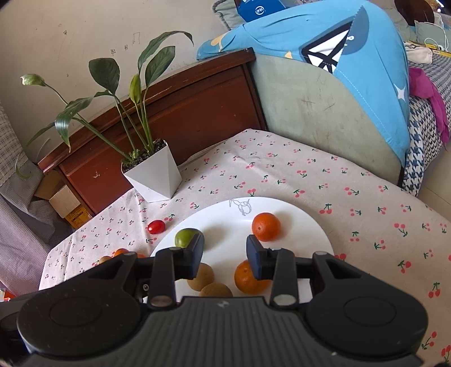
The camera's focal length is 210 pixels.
The white plant pot is approximately 8.1 cm in width.
The direct distance between the leafy plant at pixel (104,69) and the brown kiwi at pixel (204,278) works out to 38.2 cm.
The actual distance between the white plate at pixel (224,223) and the red tomato at pixel (155,227) is close to 10.7 cm.
